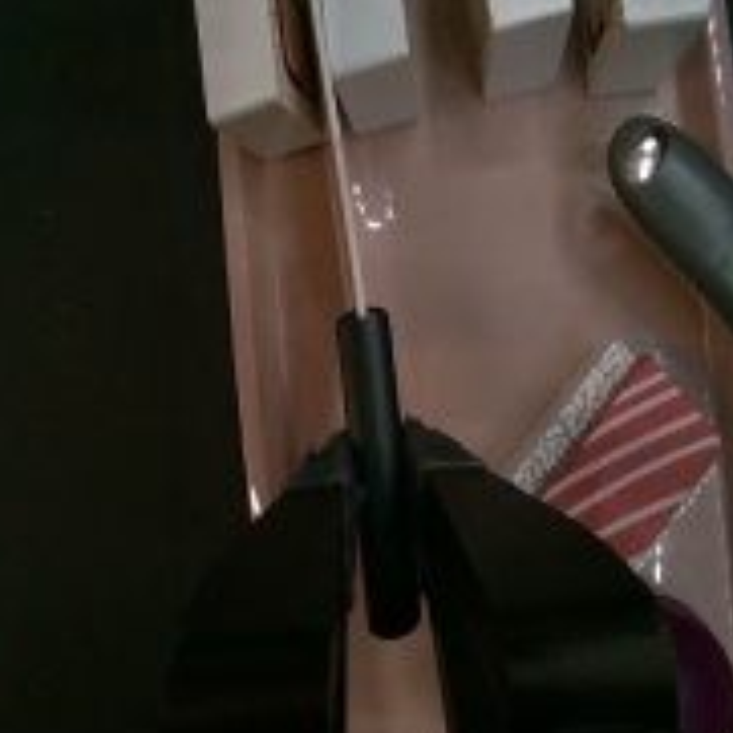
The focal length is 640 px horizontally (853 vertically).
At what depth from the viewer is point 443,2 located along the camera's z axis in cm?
19.8

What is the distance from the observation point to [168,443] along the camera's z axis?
21.3 cm

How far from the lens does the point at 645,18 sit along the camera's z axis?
0.496ft

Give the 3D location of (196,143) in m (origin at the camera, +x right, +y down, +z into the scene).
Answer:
(-0.059, -0.058, 0.218)

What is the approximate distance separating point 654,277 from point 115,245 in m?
0.174

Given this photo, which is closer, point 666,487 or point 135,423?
point 666,487

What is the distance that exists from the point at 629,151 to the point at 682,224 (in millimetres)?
19

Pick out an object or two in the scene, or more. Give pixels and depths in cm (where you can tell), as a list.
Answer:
- knife [338, 139]
- red striped packet [605, 443]: 15.9 cm
- pink tray [447, 301]: 19.2 cm

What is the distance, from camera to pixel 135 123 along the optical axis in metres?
0.221

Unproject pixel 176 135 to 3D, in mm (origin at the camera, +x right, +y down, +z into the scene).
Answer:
(-66, -60, 219)

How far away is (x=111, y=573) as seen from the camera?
0.213 metres

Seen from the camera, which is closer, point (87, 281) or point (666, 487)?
point (666, 487)

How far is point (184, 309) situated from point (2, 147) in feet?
0.277

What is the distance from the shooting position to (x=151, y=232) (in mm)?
218

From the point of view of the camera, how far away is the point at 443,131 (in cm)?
19.6

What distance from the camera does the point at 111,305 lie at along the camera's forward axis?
21.9 cm

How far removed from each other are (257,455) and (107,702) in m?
0.087
